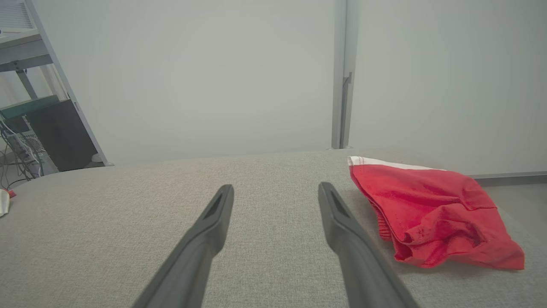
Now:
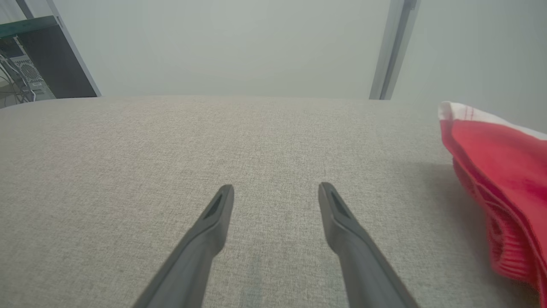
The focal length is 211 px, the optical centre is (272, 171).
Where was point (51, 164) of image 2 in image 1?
[110, 217]
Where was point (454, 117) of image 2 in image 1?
[353, 164]
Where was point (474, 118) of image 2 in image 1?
[365, 163]
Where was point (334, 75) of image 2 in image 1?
[302, 131]
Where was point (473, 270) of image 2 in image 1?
[375, 242]
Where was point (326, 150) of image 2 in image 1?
[295, 188]
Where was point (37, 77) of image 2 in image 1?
[40, 148]
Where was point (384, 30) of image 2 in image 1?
[333, 98]
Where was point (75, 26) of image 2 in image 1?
[90, 108]
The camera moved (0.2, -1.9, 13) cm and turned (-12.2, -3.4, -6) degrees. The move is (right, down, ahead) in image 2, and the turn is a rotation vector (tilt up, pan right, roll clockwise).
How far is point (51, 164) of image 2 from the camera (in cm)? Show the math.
Same point in image 1: (110, 217)
Lens distortion: too large to triangulate
Estimated depth ~ 22.7 cm
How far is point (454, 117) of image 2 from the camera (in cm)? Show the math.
Same point in image 1: (353, 164)
Lens distortion: too large to triangulate
Estimated depth ~ 14.6 cm
